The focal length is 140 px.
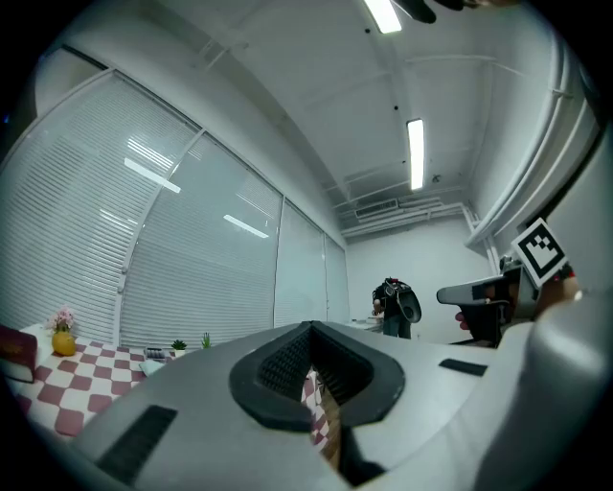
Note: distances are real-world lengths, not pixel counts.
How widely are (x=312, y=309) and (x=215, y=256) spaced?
125.5 centimetres

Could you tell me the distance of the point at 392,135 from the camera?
165.0 cm

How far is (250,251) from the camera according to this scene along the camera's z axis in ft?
3.72

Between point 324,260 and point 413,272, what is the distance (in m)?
1.86

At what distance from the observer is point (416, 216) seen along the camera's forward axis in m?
2.48

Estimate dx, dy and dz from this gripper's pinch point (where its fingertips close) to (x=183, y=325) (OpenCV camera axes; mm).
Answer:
(-701, 381, 492)

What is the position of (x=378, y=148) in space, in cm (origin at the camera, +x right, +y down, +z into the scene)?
(111.4, -156.5, 187.3)

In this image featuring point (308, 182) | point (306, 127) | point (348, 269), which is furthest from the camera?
point (348, 269)

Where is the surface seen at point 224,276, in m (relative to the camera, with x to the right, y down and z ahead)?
(-0.570, 0.198, 0.906)

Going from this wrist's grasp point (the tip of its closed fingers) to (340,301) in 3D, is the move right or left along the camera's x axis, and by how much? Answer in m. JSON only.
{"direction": "right", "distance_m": 0.569}

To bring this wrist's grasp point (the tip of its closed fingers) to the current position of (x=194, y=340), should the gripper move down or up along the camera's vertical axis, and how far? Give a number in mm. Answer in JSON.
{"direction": "down", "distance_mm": 485}

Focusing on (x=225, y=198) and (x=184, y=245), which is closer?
(x=184, y=245)

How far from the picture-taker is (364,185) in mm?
2593

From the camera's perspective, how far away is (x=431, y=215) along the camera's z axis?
2.34m

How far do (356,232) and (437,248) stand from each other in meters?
1.74

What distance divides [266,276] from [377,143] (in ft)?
7.90

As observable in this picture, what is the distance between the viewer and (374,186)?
259.4cm

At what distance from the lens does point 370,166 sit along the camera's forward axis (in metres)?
2.20

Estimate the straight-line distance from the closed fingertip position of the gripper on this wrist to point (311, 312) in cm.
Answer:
169.0

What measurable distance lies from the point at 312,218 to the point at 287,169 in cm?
78.2

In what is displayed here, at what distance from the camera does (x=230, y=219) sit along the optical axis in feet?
3.36

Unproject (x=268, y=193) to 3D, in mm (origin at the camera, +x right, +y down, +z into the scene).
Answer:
(-414, -582, 1457)

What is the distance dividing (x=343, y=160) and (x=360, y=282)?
7.701ft

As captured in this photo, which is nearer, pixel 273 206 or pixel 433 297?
pixel 273 206

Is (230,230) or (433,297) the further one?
(433,297)

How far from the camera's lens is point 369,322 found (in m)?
2.06

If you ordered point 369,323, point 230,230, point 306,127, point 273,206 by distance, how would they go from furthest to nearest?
point 369,323 > point 306,127 > point 273,206 > point 230,230
